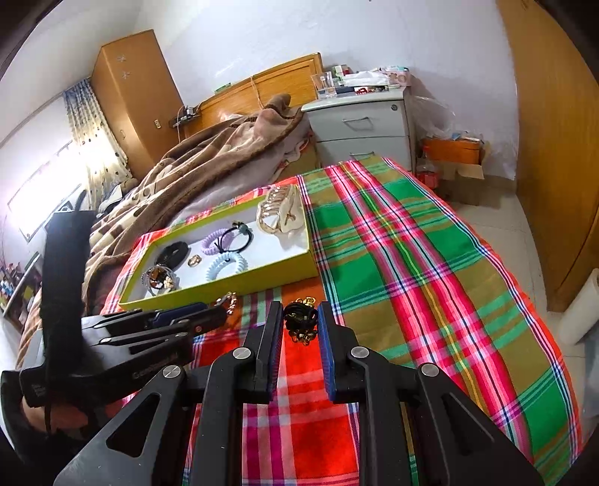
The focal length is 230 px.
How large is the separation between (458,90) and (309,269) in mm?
1221

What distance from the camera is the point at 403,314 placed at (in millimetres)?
165

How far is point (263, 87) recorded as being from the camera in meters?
1.15

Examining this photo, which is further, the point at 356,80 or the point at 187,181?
the point at 356,80

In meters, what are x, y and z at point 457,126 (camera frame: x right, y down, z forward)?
(0.790, -0.618, 0.810)

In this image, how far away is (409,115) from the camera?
0.69 m

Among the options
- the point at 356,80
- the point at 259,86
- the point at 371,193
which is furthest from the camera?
the point at 259,86

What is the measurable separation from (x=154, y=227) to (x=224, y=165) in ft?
0.95

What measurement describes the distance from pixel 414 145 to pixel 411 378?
99.5 cm

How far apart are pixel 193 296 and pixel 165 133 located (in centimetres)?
206.6

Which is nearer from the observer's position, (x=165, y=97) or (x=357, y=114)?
(x=357, y=114)

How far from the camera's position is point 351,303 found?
0.19m

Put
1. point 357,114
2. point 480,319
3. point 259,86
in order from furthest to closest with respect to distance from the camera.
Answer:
point 259,86
point 357,114
point 480,319

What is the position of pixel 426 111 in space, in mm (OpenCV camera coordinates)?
(579, -630, 780)

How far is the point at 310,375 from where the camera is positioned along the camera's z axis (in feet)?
0.50

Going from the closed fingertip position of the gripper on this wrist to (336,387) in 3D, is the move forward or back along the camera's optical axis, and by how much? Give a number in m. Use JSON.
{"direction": "back", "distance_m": 0.065}

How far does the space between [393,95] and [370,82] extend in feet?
0.68

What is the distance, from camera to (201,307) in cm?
20.3

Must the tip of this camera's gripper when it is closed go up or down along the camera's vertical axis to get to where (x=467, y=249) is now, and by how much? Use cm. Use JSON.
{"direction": "up", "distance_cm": 3.8}

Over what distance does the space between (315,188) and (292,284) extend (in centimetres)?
18.7

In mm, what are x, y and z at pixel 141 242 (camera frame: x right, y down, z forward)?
(-352, -19, 432)

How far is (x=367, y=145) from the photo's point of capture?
779 millimetres

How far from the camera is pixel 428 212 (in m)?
0.24

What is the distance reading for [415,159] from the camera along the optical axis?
2.698ft

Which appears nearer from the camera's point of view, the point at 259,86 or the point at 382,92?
the point at 382,92

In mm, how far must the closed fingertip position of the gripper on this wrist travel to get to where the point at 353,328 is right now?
64

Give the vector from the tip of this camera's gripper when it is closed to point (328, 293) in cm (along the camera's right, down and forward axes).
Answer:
(2.7, 0.2, 7.7)
